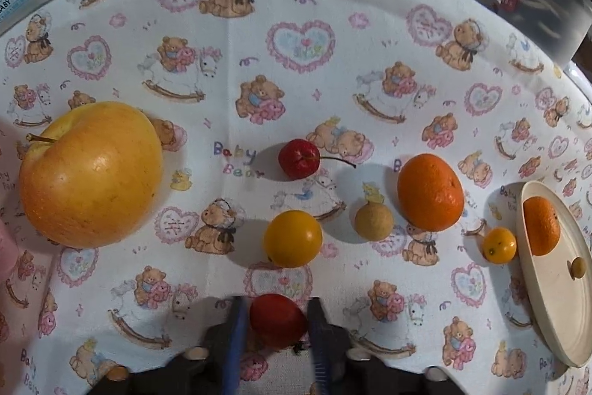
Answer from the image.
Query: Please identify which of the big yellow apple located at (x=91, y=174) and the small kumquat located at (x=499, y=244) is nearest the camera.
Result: big yellow apple
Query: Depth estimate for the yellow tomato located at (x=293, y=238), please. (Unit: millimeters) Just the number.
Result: 127
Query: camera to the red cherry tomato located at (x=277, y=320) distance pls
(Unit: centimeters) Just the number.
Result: 11.1
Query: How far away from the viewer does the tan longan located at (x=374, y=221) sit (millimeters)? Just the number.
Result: 141
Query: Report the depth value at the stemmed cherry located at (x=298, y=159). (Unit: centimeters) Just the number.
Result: 15.7
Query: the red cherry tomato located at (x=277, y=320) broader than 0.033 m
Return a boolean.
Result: false
